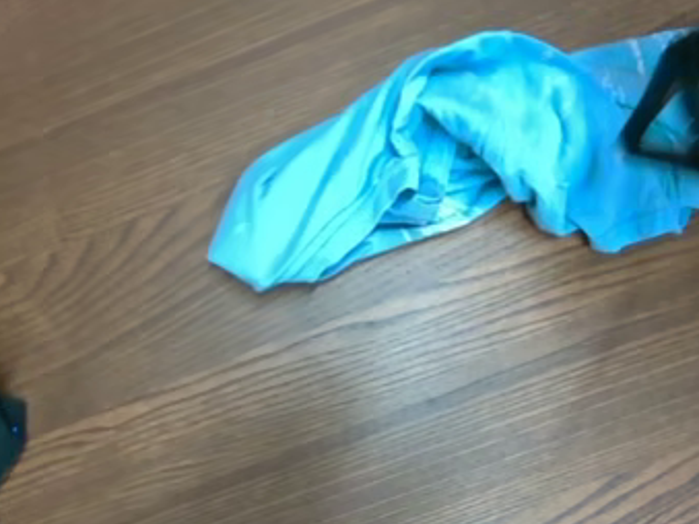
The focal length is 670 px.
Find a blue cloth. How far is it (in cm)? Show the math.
Position in the image: (487, 126)
Edge pixels: (535, 39), (557, 234)
Apparent size = √((557 - 535)² + (234 - 39)²) = 196 px
True size ≈ 12.5 cm
Depth = focal length × true size / apparent size = 670 × 12.5 / 196 = 42.7 cm
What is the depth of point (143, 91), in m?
0.495
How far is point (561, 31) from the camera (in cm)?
48.2
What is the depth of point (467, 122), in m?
0.425
